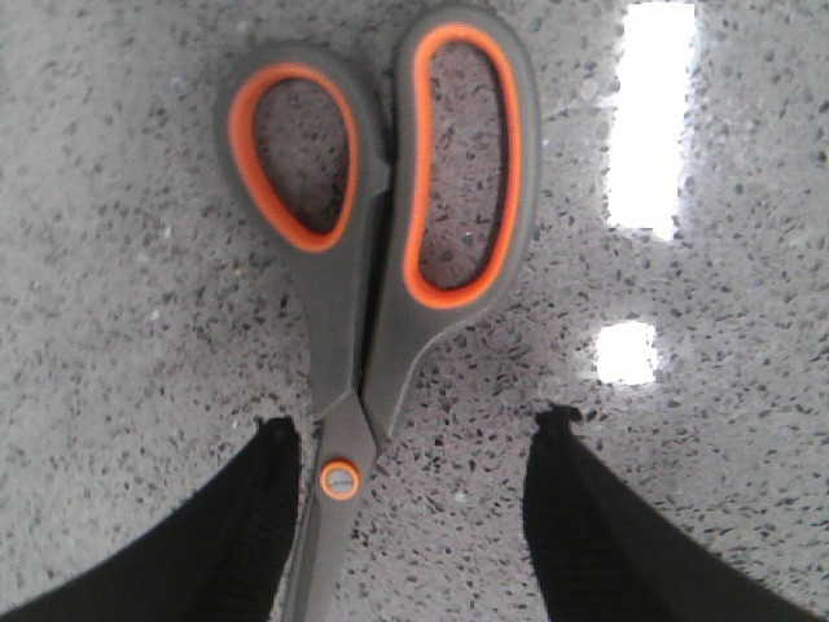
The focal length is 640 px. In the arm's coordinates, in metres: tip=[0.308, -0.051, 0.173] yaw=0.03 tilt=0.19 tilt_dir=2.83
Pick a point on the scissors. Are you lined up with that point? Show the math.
Scissors: pixel (374, 259)
Where the gripper would land: (448, 349)
Offset right in the image ≈ -0.019 m
Offset up in the image ≈ 0.026 m
Image right, in the arm's axes = (cos(yaw), sin(yaw)) = (cos(0.03), sin(0.03)) = (1.000, 0.030)
Image up, in the arm's axes = (-sin(yaw), cos(yaw)) = (-0.030, 1.000)
Move = offset right * image right + offset up * image up = -0.019 * (1.000, 0.030) + 0.026 * (-0.030, 1.000) = (-0.020, 0.025) m
New position = tip + move = (0.308, -0.051) + (-0.020, 0.025) = (0.288, -0.026) m
Distance to move = sqrt((-0.020)^2 + 0.025^2) = 0.032 m
Lined up (within 0.02 m)? 0.032 >= 0.02, so no
